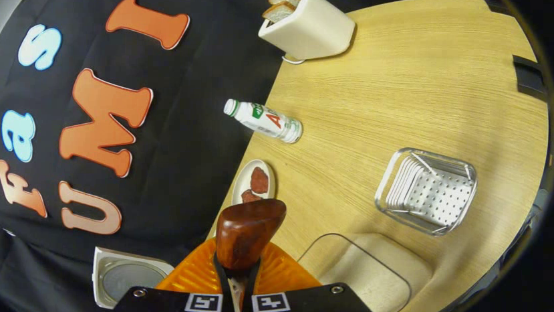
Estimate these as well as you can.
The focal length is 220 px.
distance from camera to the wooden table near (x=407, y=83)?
0.297 metres

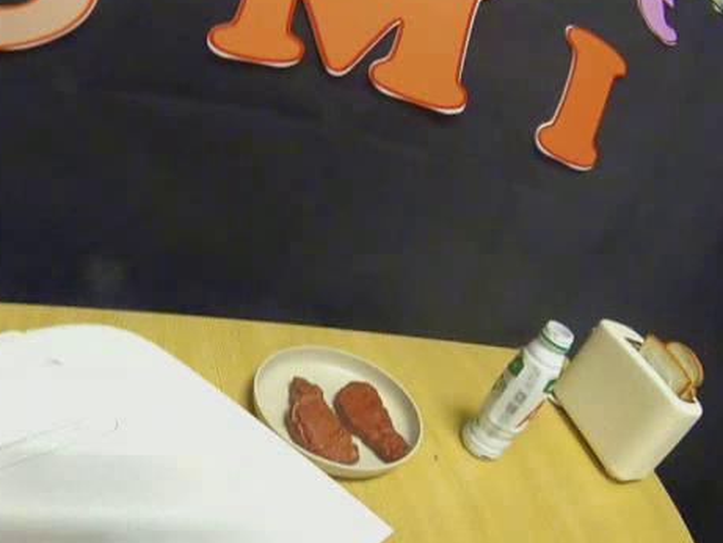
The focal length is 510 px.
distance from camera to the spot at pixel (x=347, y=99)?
0.645 metres

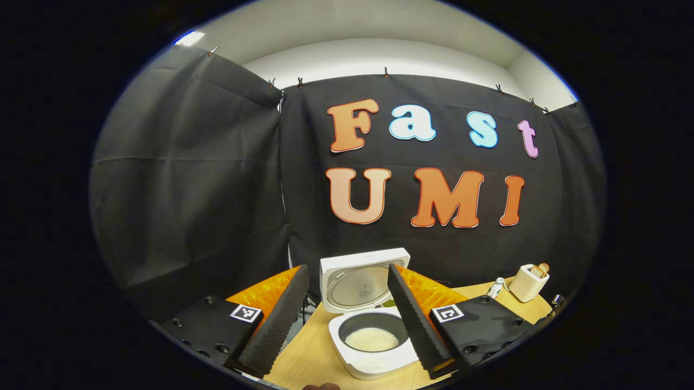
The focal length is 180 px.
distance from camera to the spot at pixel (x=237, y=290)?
0.558 metres

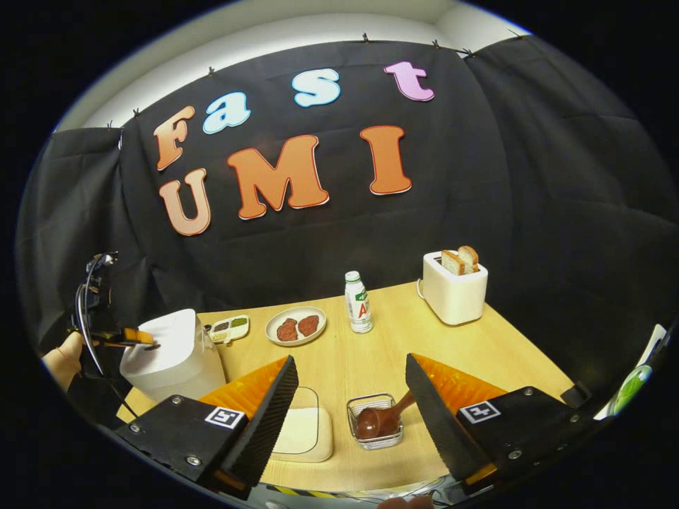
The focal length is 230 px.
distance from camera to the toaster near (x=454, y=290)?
0.502 metres

